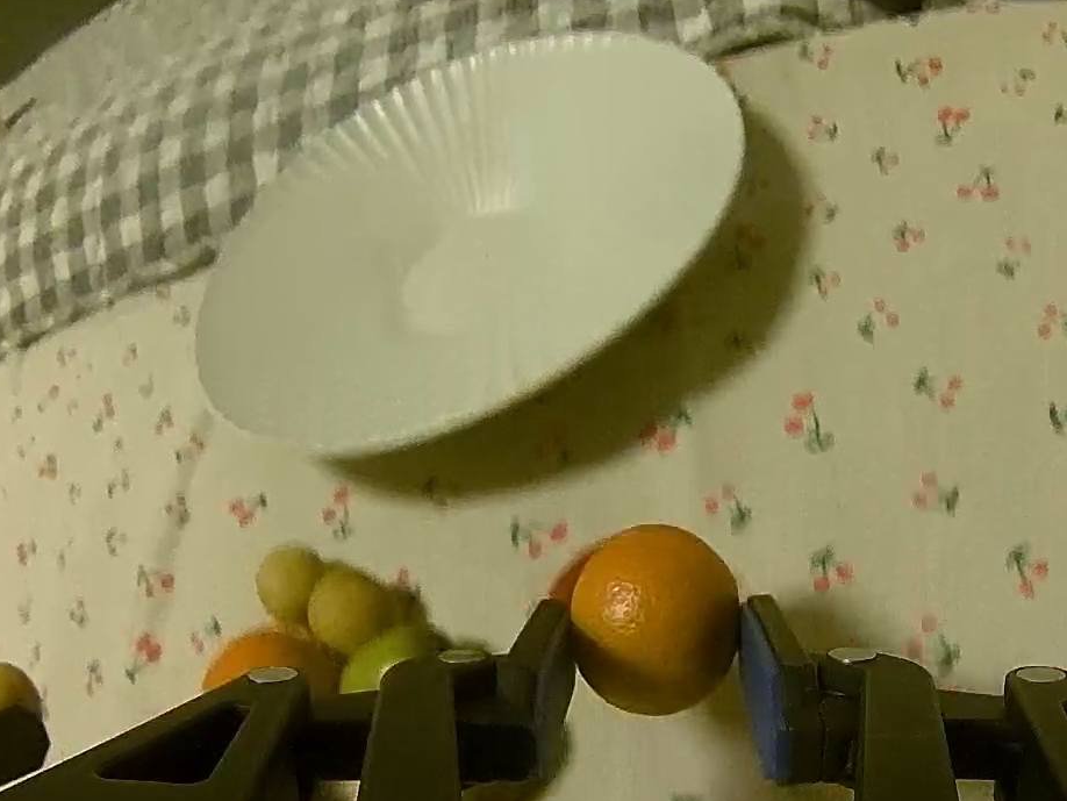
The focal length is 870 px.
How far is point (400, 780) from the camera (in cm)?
7.0
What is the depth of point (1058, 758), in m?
0.07
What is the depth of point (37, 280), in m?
0.40
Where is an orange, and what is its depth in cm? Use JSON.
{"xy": [654, 616], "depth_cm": 13.1}
